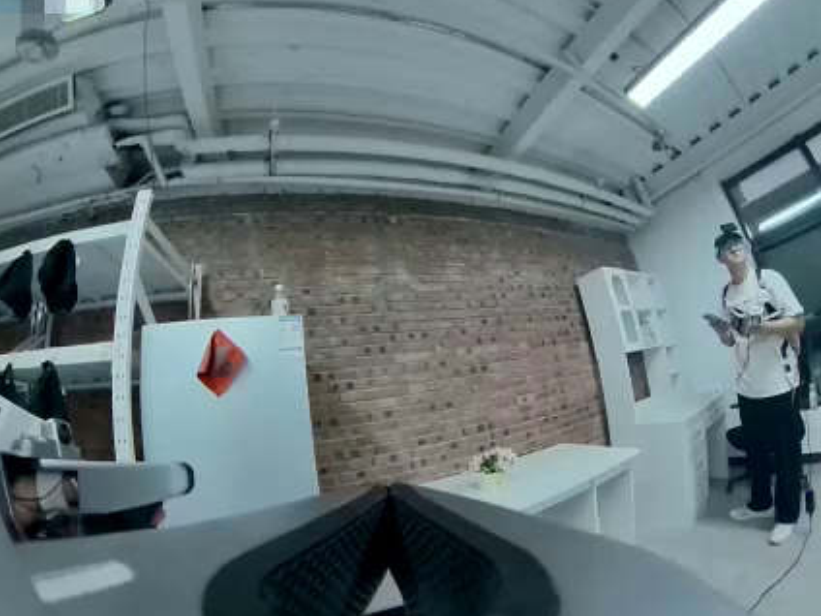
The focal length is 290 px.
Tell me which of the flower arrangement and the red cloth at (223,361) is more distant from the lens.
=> The flower arrangement.
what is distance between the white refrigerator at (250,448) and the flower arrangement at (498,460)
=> 99.4 cm.
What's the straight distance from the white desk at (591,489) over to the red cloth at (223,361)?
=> 158.9 cm.
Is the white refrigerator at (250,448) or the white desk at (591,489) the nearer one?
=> The white refrigerator.
